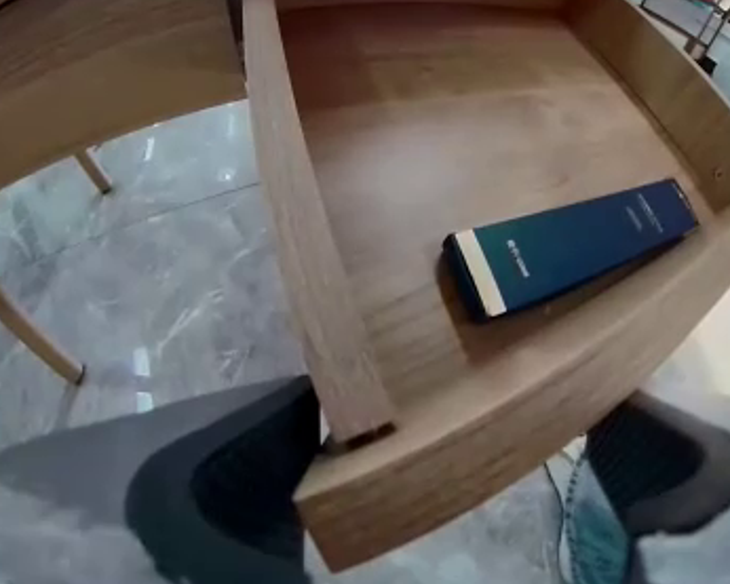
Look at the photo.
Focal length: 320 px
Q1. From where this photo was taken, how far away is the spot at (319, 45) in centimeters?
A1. About 18.4 centimetres.

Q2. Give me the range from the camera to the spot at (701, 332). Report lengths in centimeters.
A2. About 36.4 centimetres.

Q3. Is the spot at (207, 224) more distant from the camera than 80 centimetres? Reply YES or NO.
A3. NO.

